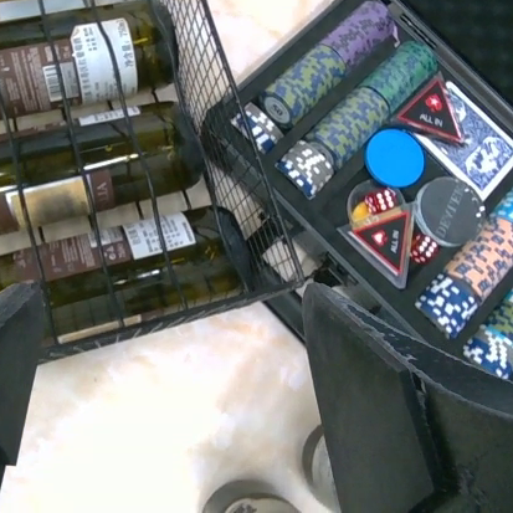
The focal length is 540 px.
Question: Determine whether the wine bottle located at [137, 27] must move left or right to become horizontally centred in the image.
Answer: right

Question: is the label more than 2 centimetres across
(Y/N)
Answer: Y

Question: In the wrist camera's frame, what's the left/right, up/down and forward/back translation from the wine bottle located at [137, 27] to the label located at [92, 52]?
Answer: 3.3 centimetres to the left; 2.3 centimetres down; 1.1 centimetres back

